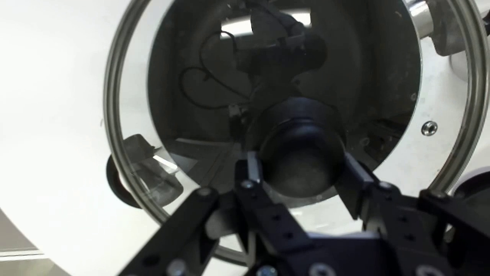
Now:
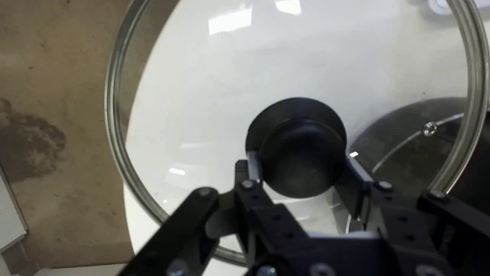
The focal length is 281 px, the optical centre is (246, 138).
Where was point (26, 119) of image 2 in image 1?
out of view
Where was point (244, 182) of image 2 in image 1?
on the gripper
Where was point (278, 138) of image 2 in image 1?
moved
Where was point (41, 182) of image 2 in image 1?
out of view
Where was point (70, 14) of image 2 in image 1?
out of view
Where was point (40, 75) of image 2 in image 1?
out of view
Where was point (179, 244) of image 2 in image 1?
on the gripper
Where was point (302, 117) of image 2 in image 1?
moved
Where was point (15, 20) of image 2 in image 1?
out of view
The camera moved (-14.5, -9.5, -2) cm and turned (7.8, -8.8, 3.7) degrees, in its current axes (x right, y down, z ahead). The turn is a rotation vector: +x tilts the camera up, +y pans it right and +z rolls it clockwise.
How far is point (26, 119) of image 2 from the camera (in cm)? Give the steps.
Match in image 1: out of view, so can't triangulate
Depth ≈ 125.0 cm
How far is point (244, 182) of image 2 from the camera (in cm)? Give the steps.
Match in image 1: it moves with the camera, so can't triangulate
Depth ≈ 12.7 cm
